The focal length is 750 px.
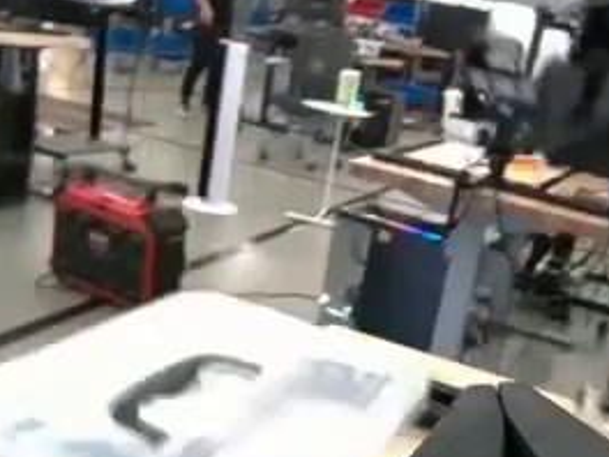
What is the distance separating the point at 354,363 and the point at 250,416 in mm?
96

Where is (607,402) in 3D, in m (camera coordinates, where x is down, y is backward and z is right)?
(0.188, -0.758, 0.327)

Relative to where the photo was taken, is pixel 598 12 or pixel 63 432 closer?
pixel 63 432

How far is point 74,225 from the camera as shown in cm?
289.6

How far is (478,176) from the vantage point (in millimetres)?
2273

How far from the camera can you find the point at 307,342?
0.523m

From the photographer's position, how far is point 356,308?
8.829ft

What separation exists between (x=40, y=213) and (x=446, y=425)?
12.452 ft

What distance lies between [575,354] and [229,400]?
8.865 ft

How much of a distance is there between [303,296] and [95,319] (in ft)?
2.523

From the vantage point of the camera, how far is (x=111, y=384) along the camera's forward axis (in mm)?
444

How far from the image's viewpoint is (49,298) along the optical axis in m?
2.844

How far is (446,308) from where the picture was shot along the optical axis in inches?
100.68

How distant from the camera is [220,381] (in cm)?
46.9

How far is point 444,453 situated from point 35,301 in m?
2.900

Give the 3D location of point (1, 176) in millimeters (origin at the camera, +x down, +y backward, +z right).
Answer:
(-224, -3674, -1350)

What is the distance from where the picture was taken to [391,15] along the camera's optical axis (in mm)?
4451

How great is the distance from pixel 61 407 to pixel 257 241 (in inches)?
126.35

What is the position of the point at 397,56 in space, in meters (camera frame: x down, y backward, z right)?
(-1.005, -4.445, 0.562)
